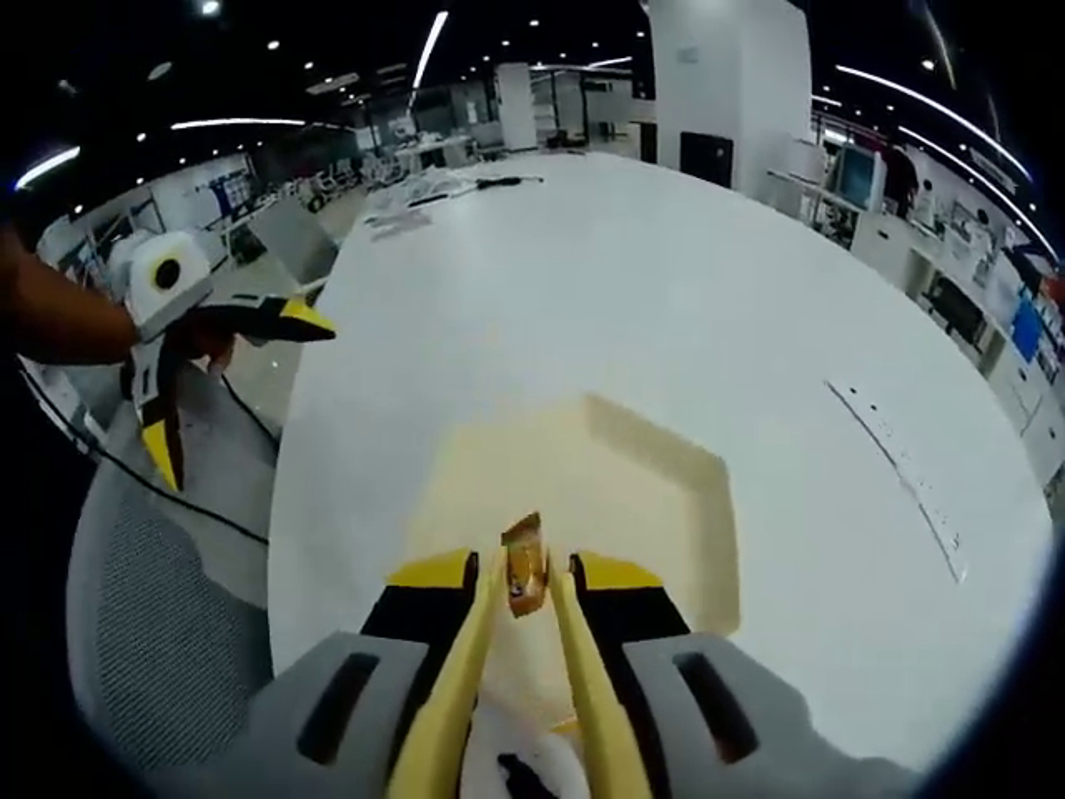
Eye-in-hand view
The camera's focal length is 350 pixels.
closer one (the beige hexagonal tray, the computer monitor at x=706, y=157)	beige hexagonal tray
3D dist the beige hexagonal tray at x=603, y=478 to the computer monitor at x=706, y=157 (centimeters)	276
